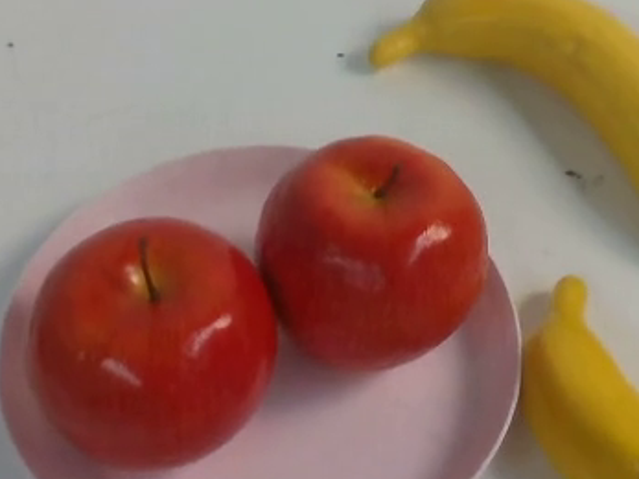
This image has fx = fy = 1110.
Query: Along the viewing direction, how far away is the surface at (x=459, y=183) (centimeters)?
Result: 37.7 cm.
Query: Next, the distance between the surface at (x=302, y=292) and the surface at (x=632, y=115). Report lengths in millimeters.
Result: 179 mm.
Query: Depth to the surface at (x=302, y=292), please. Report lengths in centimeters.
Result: 36.0 cm.
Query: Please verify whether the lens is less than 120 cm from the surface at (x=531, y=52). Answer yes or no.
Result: Yes.
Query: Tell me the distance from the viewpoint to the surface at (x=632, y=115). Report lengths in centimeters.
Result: 45.7 cm.
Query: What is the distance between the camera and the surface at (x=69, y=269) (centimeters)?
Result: 34.9 cm.
